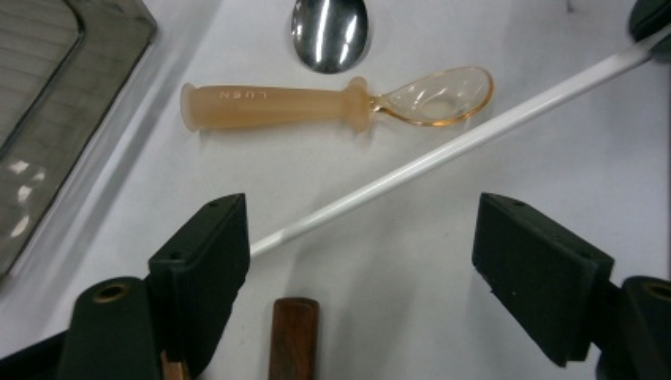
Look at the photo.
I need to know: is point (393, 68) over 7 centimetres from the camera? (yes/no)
yes
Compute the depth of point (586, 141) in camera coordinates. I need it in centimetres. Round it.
15 centimetres
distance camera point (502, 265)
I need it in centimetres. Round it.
8 centimetres
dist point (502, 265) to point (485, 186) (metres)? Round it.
0.07 metres
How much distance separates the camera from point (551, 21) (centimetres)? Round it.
17 centimetres
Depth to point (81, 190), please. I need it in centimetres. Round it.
15 centimetres
